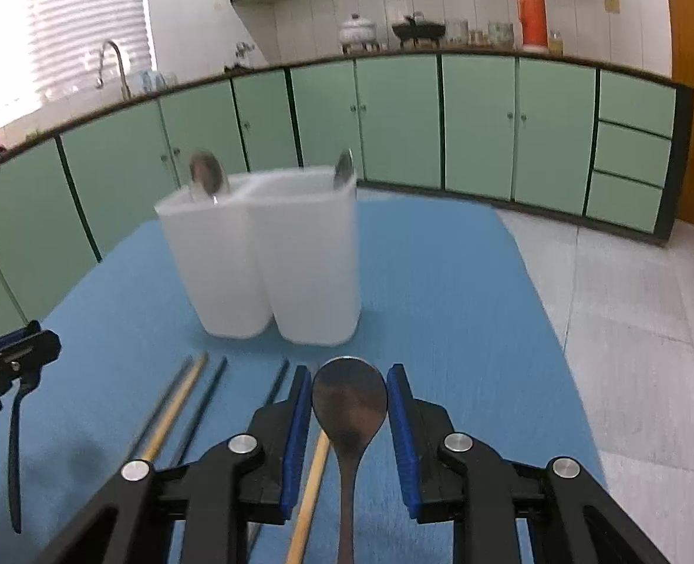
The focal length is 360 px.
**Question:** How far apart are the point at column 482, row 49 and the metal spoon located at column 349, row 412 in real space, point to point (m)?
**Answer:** 1.681 m

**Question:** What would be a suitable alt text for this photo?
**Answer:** A gripper holds a spoon over a blue table with white containers, in a kitchen with green cabinets.

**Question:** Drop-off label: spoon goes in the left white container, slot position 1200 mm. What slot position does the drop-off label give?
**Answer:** The label gives a slot position of 1200 mm.

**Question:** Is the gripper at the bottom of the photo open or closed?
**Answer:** The gripper is closed around an object.

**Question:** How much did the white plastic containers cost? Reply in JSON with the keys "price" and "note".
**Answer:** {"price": null, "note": "The price can't be told from the photo."}

